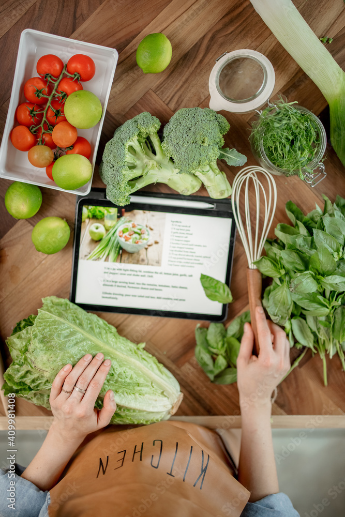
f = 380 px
depth at the stylus pen near (171, 202): 58.4 cm
the broccoli floret near (139, 161) depth (from camera): 52.8 cm
the digital tablet near (151, 254) camera depth: 59.4 cm
the stylus pen near (171, 202) width, estimated: 1.0 cm
the digital tablet near (151, 254) ↔ the stylus pen near (171, 202) distance: 8.6 cm
